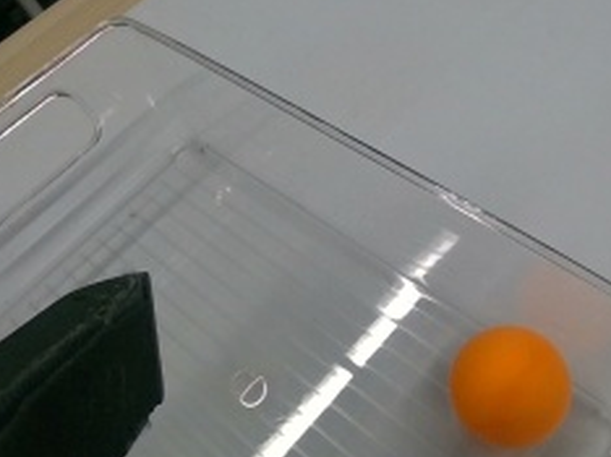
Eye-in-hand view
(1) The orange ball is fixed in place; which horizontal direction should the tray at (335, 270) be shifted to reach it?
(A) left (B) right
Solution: B
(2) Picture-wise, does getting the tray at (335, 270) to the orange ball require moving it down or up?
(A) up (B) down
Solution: B
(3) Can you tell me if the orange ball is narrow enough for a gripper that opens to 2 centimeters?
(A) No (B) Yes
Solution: A
